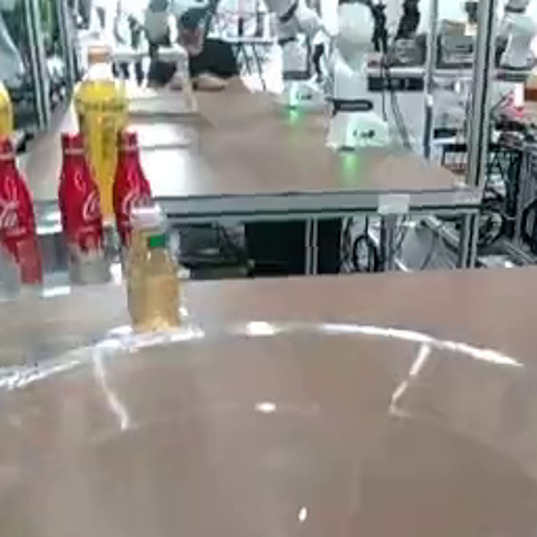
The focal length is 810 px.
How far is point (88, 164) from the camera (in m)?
1.057
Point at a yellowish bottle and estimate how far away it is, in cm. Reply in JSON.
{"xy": [101, 99], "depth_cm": 102.8}
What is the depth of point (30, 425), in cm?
16.2
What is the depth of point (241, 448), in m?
0.193
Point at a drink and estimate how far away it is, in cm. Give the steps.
Location: (13, 207)
Edges: (3, 141), (23, 288)
Size in the image = √((23 − 3)² + (288 − 141)²) = 148 px
True size ≈ 18.7 cm
Distance = focal length × true size / size in the image = 810 × 18.7 / 148 = 102.3 cm
